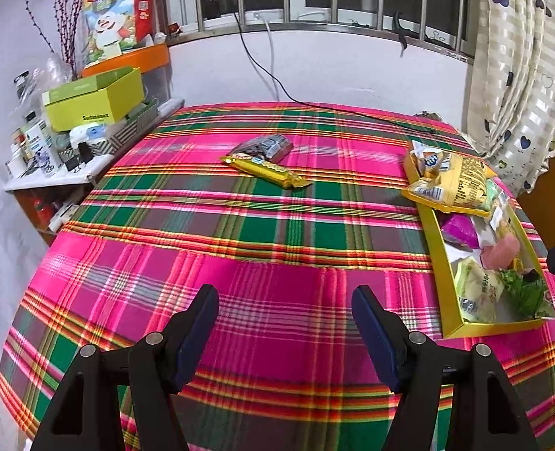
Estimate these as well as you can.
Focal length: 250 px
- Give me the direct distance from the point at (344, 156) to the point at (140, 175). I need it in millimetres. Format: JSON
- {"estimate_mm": 328}
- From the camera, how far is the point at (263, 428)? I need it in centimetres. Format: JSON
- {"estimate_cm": 12.6}
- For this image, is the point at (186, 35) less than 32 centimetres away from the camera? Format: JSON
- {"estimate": false}
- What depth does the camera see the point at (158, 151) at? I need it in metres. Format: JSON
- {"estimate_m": 0.407}
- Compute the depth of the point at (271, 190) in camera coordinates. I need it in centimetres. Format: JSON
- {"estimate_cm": 30.4}
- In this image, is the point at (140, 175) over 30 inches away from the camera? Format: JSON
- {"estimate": false}
